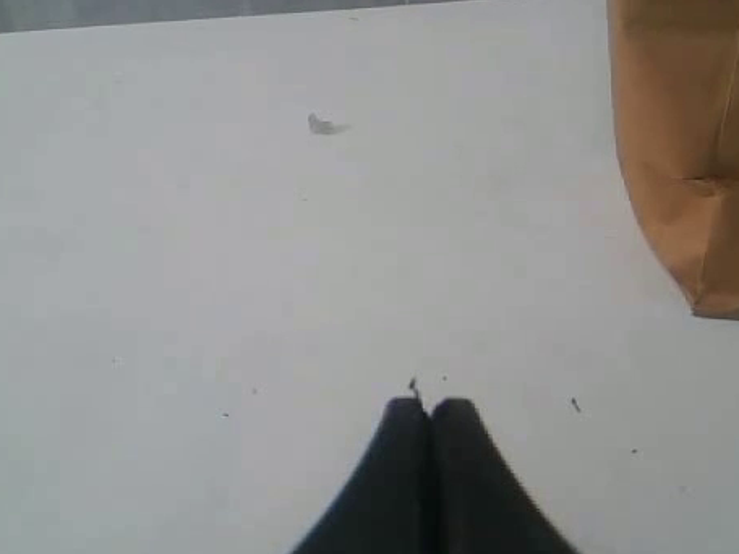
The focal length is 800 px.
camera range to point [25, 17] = 824mm
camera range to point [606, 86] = 561mm
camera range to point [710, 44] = 347mm
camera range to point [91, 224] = 477mm
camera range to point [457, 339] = 373mm
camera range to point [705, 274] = 364mm
